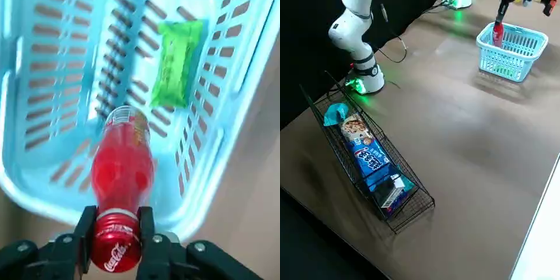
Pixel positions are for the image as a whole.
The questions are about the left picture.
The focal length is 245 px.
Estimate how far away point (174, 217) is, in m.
0.255
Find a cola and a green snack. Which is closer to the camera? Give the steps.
Cola: at (121, 163), depth ≈ 16.6 cm
Green snack: at (177, 62), depth ≈ 33.0 cm
Compare the depths: 16.6 < 33.0
Closer to the camera: cola
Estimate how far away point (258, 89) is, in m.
0.359
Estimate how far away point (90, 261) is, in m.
0.122
